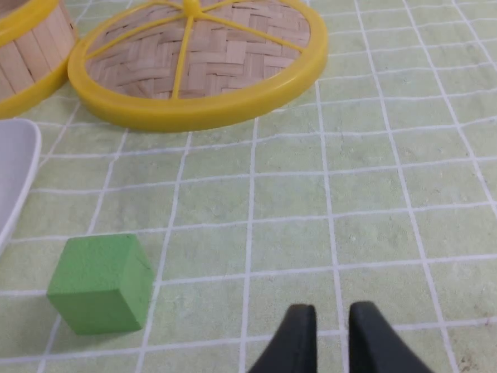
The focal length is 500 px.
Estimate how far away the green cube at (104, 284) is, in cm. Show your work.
Real size ≈ 5.1 cm
Edge pixels: (48, 289), (152, 280)
Apparent size = √((152 − 48)² + (289 − 280)²) = 104 px
Distance from the camera = focal length × real size / apparent size = 500 × 5.1 / 104 = 24.5 cm
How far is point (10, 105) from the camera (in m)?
0.40
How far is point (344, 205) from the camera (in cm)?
31.0
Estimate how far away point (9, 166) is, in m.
0.34
